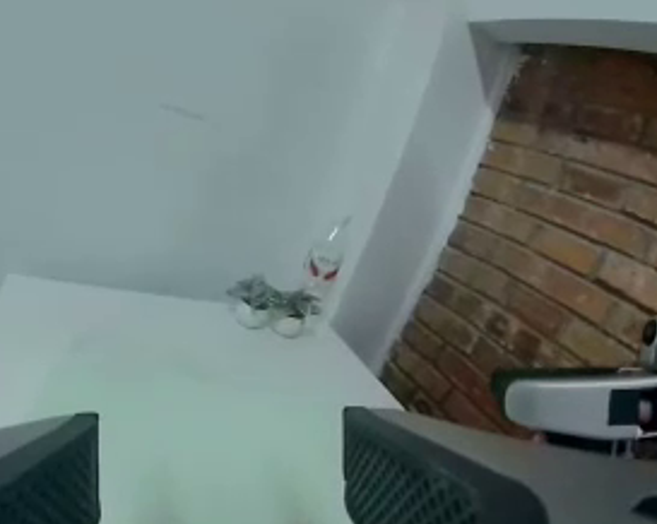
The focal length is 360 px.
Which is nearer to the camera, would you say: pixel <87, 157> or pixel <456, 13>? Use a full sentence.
Comparing how far pixel <87, 157> and pixel <456, 13> are from the camera, the nearer is pixel <87, 157>.
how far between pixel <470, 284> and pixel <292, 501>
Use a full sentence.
The straight-line distance between pixel <470, 284> and pixel <292, 501> is 577 mm.
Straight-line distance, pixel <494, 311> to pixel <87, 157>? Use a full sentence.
The actual distance between pixel <494, 311> and pixel <87, 157> is close to 774 mm.
